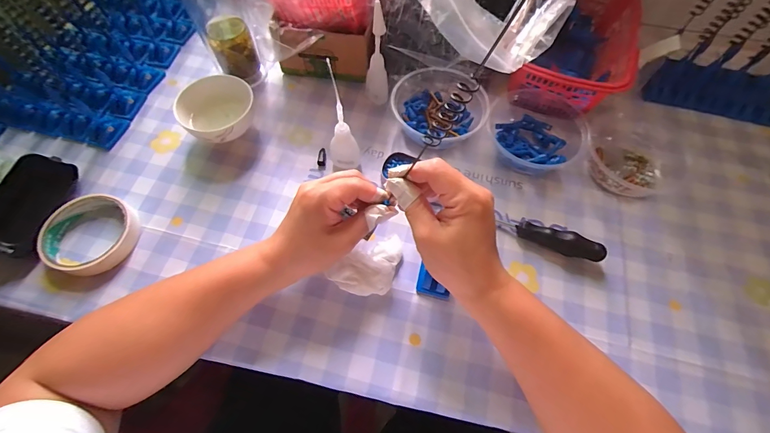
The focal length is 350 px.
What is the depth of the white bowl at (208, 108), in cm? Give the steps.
Opposite edges: (172, 108), (253, 108)
True span ≈ 9.7 cm
Span in pixels = 253 - 172 = 81 px
Distance = focal length · true span / span in pixels = 350 · 9.7 / 81 = 41.9 cm
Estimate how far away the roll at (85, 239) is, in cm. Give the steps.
Opposite edges: (37, 234), (140, 234)
True span ≈ 10.8 cm
Span in pixels = 140 - 37 = 103 px
Distance = focal length · true span / span in pixels = 350 · 10.8 / 103 = 36.7 cm
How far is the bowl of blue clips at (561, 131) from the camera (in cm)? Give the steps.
Opposite edges: (489, 129), (588, 129)
True span ≈ 12.0 cm
Span in pixels = 588 - 489 = 99 px
Distance = focal length · true span / span in pixels = 350 · 12.0 / 99 = 42.4 cm
